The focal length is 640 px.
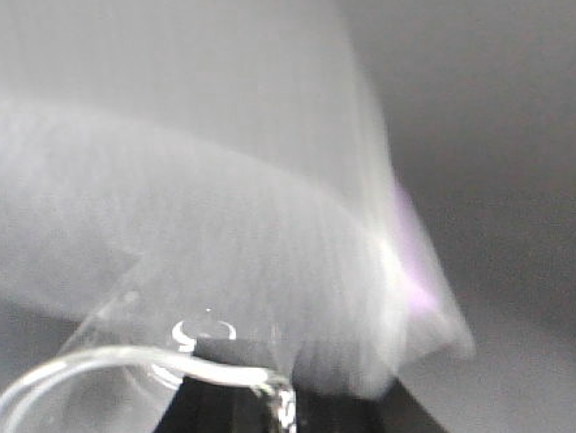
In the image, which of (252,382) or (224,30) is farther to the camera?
(224,30)

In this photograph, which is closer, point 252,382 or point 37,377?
point 252,382

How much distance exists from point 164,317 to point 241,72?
0.136 meters

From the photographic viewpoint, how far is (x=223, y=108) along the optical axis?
232mm

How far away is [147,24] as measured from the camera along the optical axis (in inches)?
10.21

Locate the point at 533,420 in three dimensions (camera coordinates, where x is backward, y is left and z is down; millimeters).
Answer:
(-303, -114, 95)

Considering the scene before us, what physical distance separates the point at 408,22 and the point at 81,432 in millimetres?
363

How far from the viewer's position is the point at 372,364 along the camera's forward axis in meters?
0.103

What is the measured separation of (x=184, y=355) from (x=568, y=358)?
25.5cm

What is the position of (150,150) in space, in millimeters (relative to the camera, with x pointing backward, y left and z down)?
(-211, 45, -22)

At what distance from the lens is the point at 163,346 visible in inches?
4.68

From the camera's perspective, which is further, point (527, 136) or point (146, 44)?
point (527, 136)

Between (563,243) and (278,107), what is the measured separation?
17.5 centimetres

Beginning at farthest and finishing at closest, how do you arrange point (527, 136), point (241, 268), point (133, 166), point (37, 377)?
1. point (527, 136)
2. point (37, 377)
3. point (133, 166)
4. point (241, 268)

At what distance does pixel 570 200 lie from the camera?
34.0 cm

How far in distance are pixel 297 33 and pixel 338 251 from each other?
115mm

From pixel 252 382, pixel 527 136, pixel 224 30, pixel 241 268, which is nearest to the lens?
pixel 252 382

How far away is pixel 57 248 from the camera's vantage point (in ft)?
0.704

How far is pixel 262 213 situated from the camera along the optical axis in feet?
0.615

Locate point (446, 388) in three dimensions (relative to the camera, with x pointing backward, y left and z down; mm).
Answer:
(-323, -79, 85)

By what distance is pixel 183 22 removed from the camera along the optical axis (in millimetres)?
270

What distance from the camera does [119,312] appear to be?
17.0 centimetres

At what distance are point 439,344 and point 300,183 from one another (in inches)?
6.02
